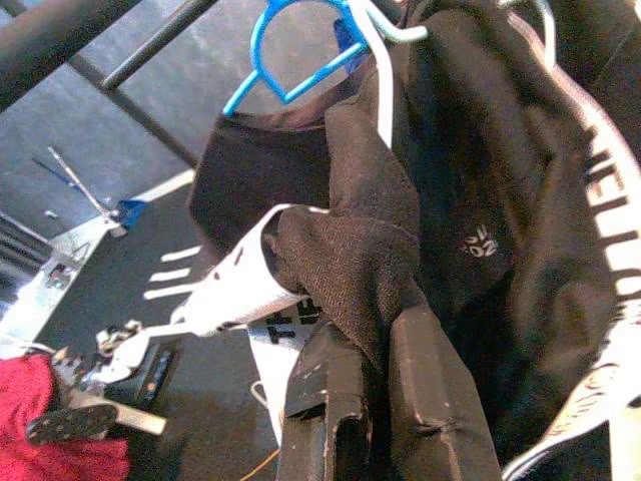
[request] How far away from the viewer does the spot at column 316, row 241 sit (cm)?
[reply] ~7.7 cm.
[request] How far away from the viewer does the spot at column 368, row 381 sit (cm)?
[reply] ~6.8 cm.
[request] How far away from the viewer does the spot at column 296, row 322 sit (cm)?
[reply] ~12.8 cm.
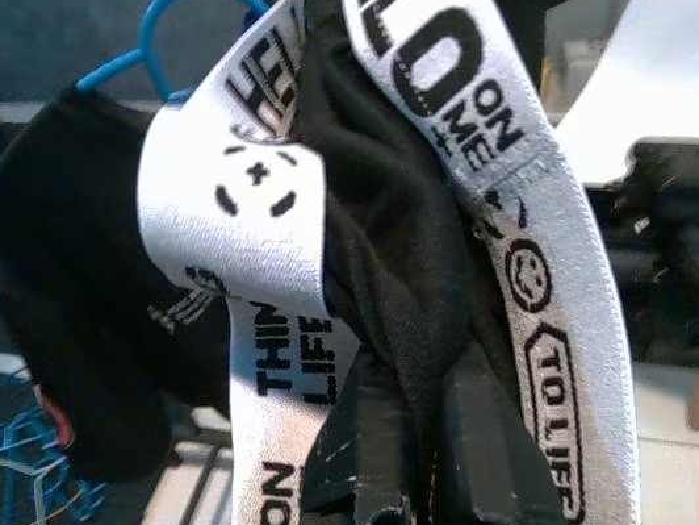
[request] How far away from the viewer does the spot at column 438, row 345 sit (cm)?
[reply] ~7.5 cm.
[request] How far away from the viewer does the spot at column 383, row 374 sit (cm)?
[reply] ~7.7 cm.
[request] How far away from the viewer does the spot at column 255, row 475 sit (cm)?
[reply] ~10.7 cm.
